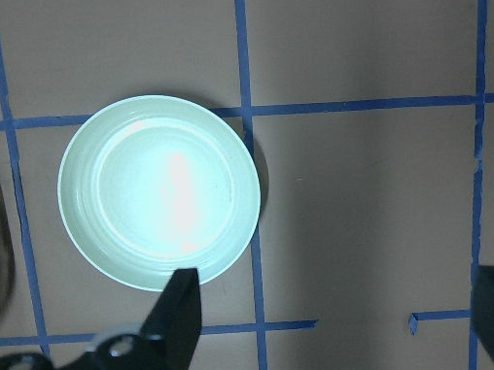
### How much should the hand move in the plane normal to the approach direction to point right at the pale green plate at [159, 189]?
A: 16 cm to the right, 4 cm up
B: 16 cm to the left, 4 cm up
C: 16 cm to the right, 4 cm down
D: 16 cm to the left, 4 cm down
D: 16 cm to the left, 4 cm down

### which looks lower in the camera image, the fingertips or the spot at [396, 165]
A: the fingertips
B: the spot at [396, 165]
A: the fingertips

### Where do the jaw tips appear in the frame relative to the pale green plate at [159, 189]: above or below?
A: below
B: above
A: below

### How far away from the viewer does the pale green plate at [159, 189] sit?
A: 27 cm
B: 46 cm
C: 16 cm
B: 46 cm

